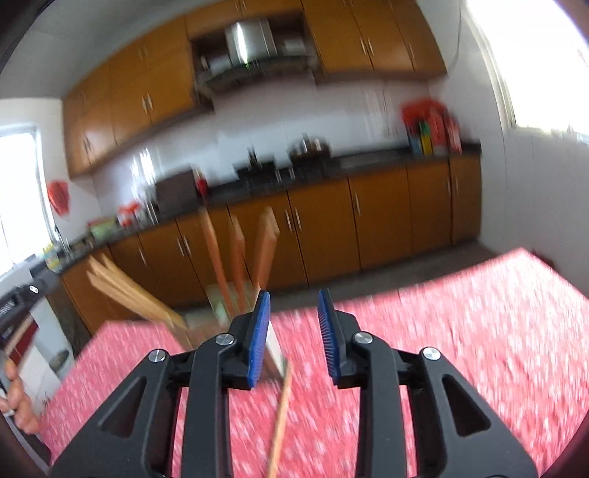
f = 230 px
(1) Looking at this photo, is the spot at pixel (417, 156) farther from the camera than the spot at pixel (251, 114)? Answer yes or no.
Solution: No
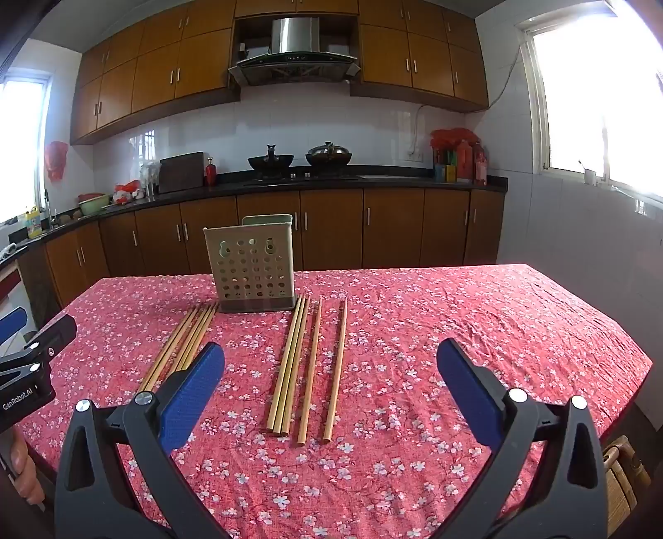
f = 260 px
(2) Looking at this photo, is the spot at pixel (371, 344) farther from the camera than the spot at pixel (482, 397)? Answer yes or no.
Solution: Yes
